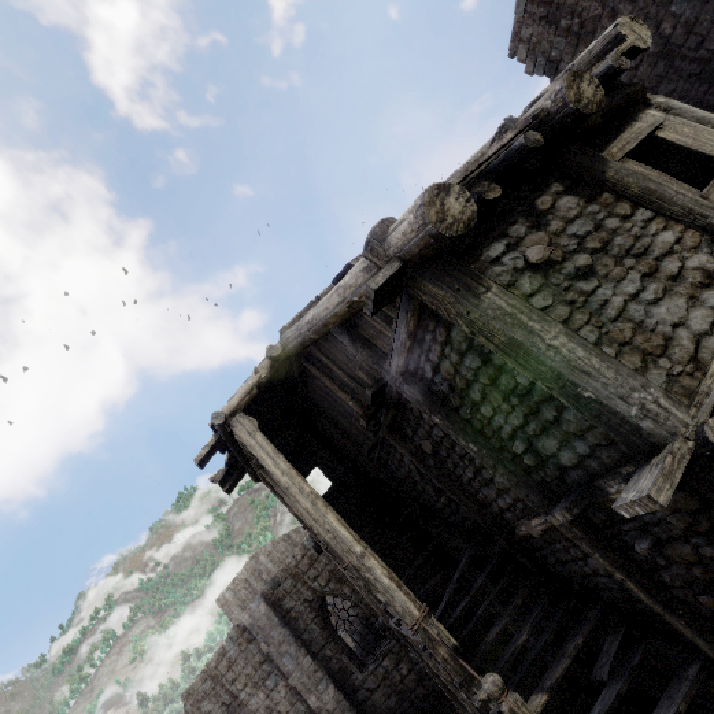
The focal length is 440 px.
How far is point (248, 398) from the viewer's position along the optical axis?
940 centimetres

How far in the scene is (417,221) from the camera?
412 centimetres

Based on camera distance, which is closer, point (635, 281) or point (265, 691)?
point (635, 281)

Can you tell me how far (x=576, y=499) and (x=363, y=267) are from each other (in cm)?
347

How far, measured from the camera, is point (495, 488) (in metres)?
6.94

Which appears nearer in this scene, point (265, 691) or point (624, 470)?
point (624, 470)

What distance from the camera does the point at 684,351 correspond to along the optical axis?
13.5ft

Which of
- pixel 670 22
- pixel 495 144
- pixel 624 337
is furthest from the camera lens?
pixel 670 22

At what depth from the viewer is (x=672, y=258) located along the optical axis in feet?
15.6

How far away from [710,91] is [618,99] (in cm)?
1064

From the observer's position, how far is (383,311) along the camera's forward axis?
604 cm

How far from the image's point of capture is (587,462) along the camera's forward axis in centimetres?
479

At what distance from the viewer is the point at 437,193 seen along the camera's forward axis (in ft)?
13.4

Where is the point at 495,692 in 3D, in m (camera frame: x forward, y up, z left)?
(5.73, -4.29, -1.76)

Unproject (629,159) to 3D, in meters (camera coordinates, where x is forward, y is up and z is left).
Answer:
(5.81, 2.54, -3.48)

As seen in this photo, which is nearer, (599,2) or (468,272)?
(468,272)

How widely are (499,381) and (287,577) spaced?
1685 cm

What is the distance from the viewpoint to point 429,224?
398 cm

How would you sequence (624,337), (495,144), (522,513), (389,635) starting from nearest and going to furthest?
(624,337)
(495,144)
(522,513)
(389,635)

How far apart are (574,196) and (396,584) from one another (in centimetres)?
649

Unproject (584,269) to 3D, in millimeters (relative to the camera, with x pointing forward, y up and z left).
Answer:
(4584, 896, -2301)

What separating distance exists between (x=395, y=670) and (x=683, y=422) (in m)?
17.5

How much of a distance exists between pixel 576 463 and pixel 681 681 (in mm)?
3244
